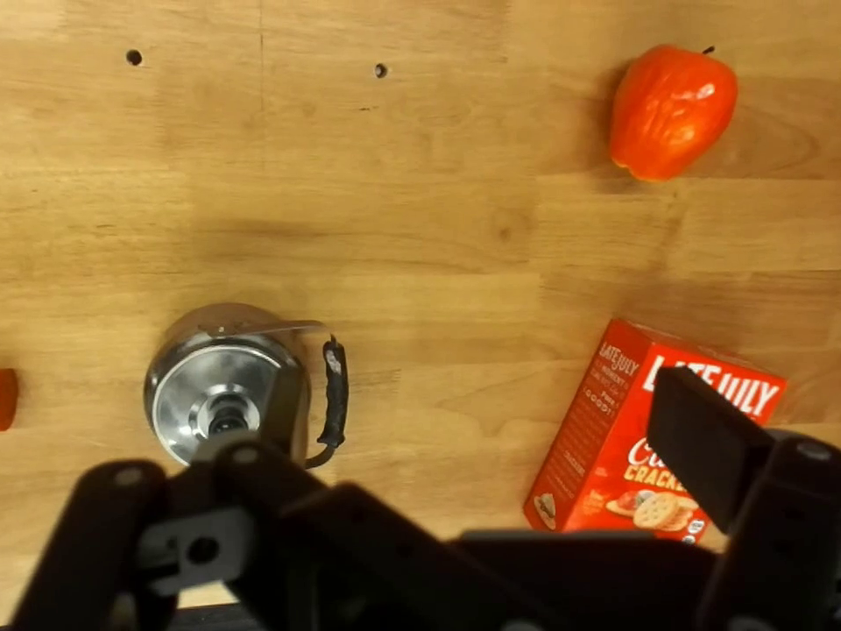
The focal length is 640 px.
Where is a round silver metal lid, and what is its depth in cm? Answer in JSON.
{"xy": [208, 391], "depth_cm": 40.1}
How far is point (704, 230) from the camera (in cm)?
51.2
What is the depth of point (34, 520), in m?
0.506
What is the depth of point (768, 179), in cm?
50.5
